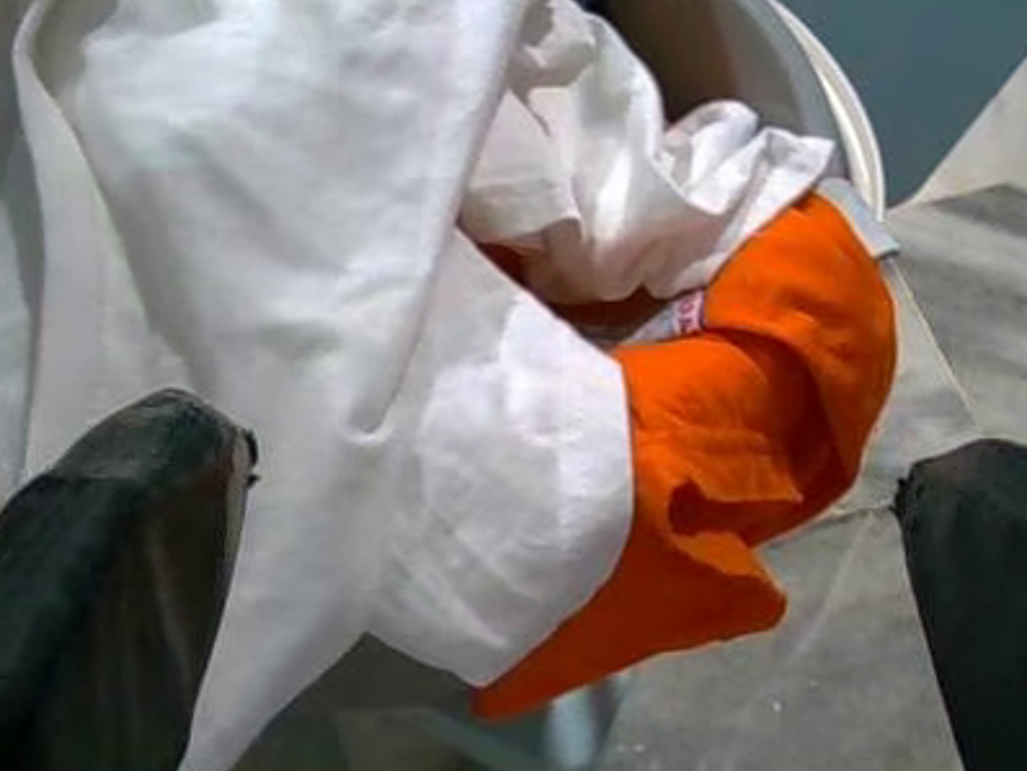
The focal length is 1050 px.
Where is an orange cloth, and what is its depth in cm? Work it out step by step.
Location: (752, 411)
Edge pixels: (633, 663), (822, 200)
Apparent size = sqrt((822 - 633)^2 + (663 - 200)^2) = 500 px
Real size ≈ 15.3 cm
Depth = focal length * real size / apparent size = 1050 * 15.3 / 500 = 32.1 cm
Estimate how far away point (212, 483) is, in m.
0.091
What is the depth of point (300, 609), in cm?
25.0
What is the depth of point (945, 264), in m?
1.169
